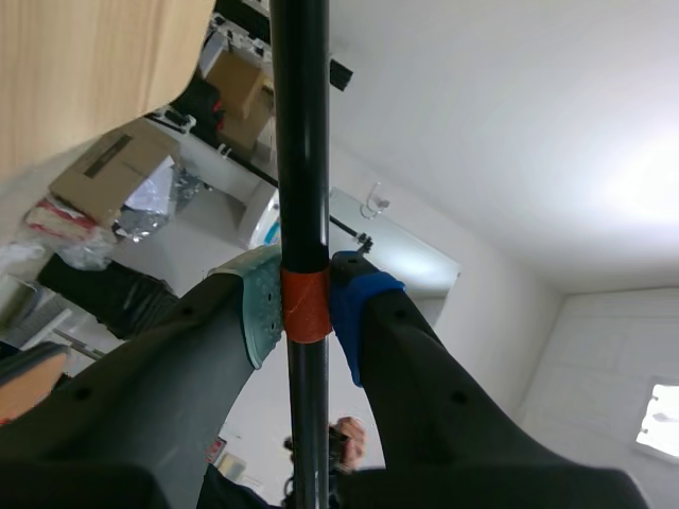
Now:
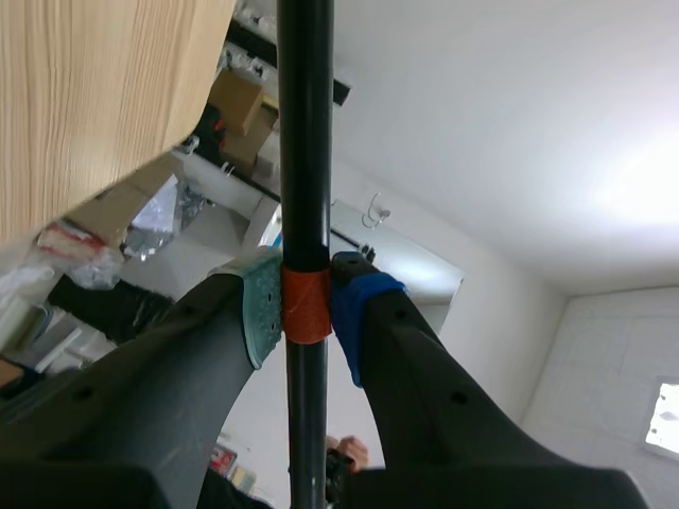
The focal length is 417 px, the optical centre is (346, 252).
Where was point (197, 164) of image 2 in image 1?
[194, 146]
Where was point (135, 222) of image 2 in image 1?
[129, 202]
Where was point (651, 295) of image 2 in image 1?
[649, 295]
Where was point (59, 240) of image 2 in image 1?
[50, 218]
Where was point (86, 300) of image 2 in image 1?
[77, 281]
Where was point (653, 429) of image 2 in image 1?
[644, 430]
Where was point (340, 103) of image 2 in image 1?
[341, 88]
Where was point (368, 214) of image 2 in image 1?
[367, 205]
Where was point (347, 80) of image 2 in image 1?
[349, 64]
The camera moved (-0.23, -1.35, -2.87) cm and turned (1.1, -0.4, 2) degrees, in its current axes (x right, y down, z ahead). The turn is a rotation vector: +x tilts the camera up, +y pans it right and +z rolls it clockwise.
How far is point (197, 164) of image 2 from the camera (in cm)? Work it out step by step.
In image 1: (194, 146)
Lens distortion: small
Without the rotation = (194, 146) rotated by (-1.1, 0.4, -2) degrees = (195, 160)
Parallax in y = 160 - 164 = -4 px, too small to triangulate
Depth by eye ≈ 189.4 cm
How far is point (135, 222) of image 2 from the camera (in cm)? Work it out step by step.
In image 1: (129, 202)
Lens distortion: small
Without the rotation = (129, 202) rotated by (-1.1, 0.4, -2) degrees = (132, 218)
Parallax in y = 218 - 222 = -4 px, too small to triangulate
Depth by eye ≈ 171.6 cm
